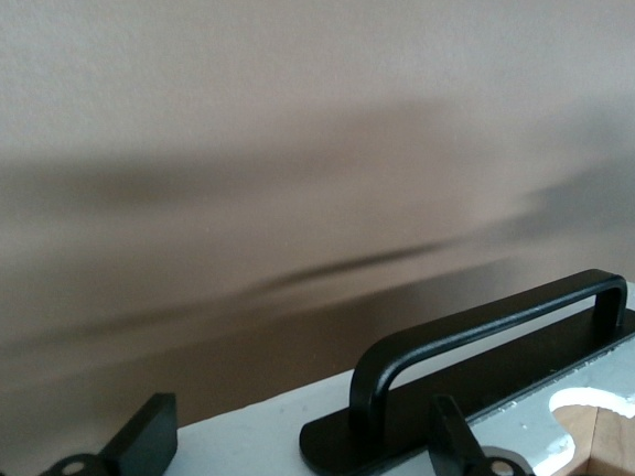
How much distance separates the camera from the handle @ x=492, y=326?

160mm, roughly.

What's the depth to the panel @ x=239, y=452?

144mm from the camera.

I want to know how far point x=96, y=228 is from the camera.

About 219mm.

